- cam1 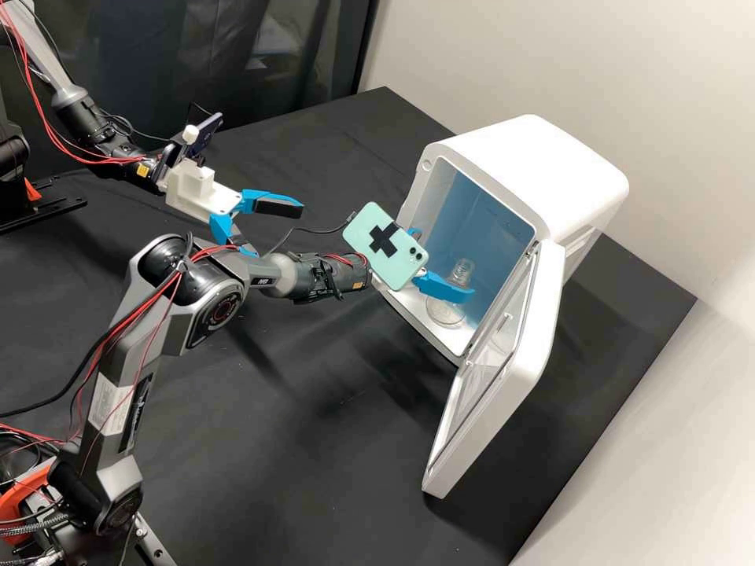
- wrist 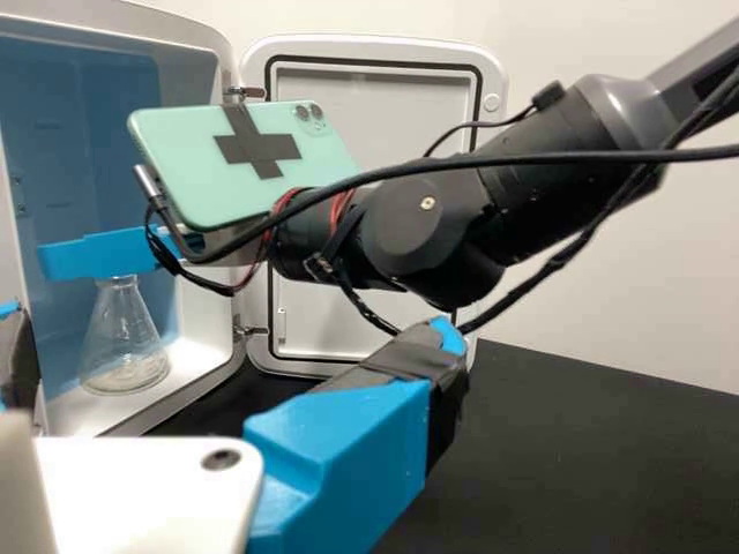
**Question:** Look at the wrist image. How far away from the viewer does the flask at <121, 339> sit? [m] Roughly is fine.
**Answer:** The scene depth at the flask at <121, 339> is 0.49 meters.

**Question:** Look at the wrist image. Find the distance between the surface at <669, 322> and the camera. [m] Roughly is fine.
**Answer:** Along the camera's viewing axis, the surface at <669, 322> is 0.66 meters out.

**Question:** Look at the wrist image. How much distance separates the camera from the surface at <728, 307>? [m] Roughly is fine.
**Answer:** The surface at <728, 307> sits 0.63 meters from the camera.

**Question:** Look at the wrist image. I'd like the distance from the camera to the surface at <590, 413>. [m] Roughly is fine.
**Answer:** The surface at <590, 413> appears at a camera distance of 0.57 meters.

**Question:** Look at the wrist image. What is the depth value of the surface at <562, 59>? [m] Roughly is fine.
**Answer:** Measured from the camera, the surface at <562, 59> is 0.63 meters away.

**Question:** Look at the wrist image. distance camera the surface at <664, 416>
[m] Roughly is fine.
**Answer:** The surface at <664, 416> sits 0.57 meters from the camera.

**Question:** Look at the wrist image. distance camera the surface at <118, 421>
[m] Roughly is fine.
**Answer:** The surface at <118, 421> has a depth from the camera of 0.47 meters.

